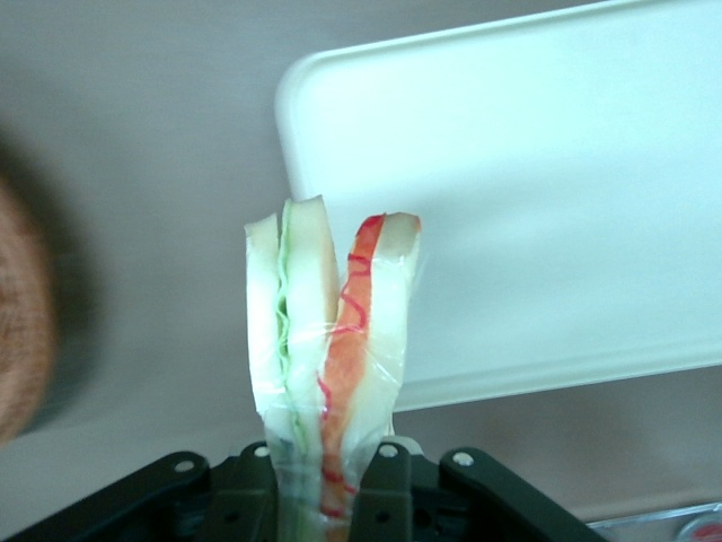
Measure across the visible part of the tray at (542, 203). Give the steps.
True size ≈ 27.3 cm
Opposite edges: (493, 23), (547, 388)
Size in pixels = √((547 − 493)² + (388 − 23)²) = 369 px
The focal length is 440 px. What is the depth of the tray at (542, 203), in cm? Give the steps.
Depth = focal length × true size ÷ size in pixels = 440 × 27.3 ÷ 369 = 32.6 cm
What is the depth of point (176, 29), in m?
0.275
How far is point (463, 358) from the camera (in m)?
0.349
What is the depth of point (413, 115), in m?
0.291
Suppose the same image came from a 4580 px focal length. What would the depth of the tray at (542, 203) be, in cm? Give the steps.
Depth = focal length × true size ÷ size in pixels = 4580 × 27.3 ÷ 369 = 338.8 cm
